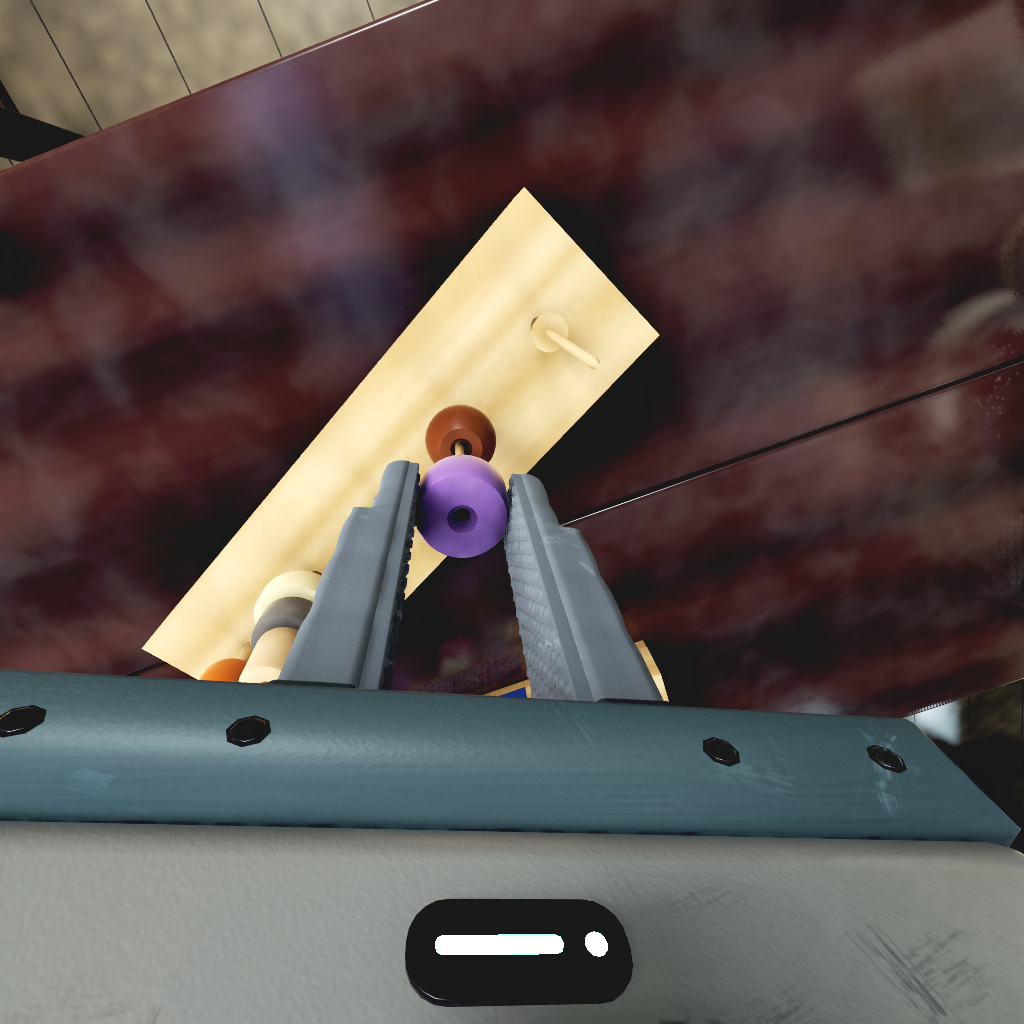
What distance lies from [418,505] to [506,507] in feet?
0.094

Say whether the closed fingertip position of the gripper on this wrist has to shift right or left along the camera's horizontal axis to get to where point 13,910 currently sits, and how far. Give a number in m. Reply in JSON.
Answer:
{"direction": "left", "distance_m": 0.022}

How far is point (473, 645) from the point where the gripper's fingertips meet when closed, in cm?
23.8

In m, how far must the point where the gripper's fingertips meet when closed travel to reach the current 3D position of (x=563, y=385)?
0.132

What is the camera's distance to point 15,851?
0.164 ft

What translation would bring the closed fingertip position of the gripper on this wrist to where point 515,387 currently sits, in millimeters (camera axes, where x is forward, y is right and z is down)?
(103, 20, -62)

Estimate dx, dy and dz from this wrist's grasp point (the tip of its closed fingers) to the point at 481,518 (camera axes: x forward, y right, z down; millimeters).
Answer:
(-18, 8, 7)

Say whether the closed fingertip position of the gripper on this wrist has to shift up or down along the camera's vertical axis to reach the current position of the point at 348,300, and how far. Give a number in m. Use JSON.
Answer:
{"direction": "up", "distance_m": 0.114}

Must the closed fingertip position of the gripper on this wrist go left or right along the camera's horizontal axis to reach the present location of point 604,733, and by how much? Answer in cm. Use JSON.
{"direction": "right", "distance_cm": 3.0}

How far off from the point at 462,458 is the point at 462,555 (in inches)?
1.30

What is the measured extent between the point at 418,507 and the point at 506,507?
2.9 centimetres

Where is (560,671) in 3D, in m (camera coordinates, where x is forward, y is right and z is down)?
(0.109, 0.009, 0.030)

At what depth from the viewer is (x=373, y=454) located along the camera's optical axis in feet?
1.042

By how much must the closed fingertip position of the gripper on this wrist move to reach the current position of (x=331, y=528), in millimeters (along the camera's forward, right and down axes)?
(125, -86, 14)

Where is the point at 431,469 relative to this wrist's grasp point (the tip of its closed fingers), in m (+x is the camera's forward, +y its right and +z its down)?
(-0.009, -0.010, -0.010)

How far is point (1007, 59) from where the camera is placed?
0.308 m

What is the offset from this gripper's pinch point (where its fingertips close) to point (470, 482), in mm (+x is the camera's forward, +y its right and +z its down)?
(-22, 5, -5)

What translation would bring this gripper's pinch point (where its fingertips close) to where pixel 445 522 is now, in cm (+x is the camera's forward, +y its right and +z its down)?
(-1.8, -0.4, 0.8)

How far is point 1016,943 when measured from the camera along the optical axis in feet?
0.183

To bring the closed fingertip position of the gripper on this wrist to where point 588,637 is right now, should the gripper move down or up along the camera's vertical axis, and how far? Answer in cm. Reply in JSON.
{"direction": "down", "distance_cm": 2.9}
